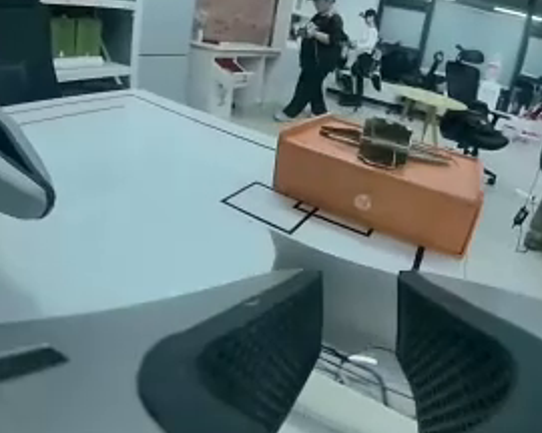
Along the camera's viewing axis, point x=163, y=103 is 0.660 m out.
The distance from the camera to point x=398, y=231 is 0.317 m.
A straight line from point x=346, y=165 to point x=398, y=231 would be 0.093 m long.
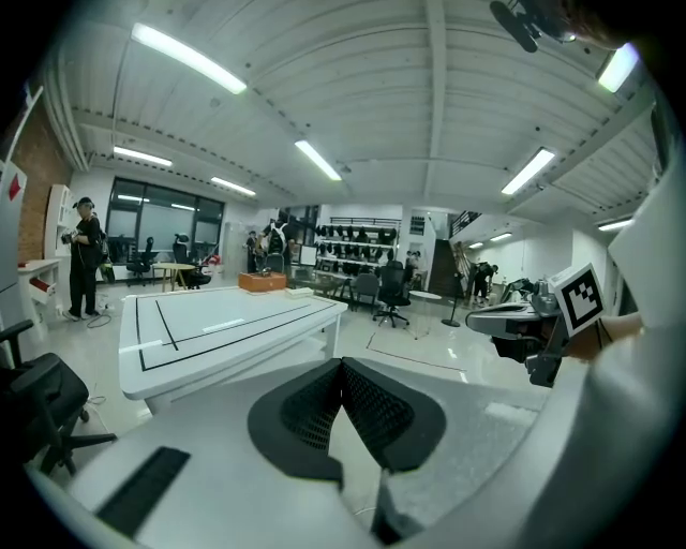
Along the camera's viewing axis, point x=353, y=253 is 3.634 m out.
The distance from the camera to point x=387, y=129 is 1.716 m.
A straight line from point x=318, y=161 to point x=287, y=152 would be 0.856 m long.
